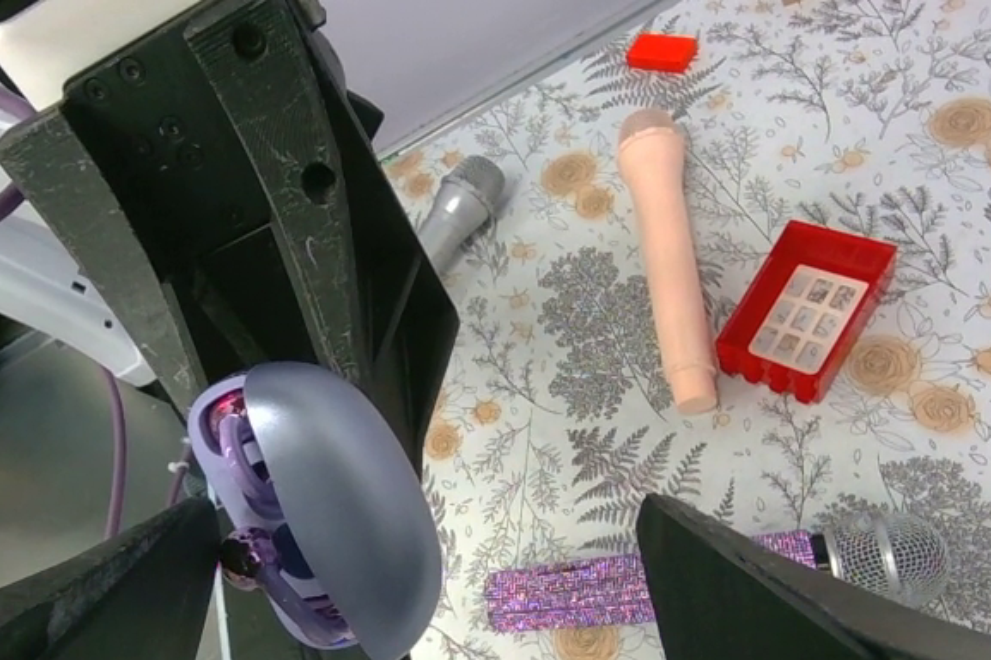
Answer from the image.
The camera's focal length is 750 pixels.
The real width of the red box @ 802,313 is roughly 7 centimeters.
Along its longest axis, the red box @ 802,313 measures 10 centimeters.
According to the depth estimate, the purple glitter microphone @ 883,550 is 35 centimeters from the camera.
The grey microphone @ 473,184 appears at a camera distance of 59 centimeters.
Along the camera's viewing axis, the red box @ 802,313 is 47 centimeters out.
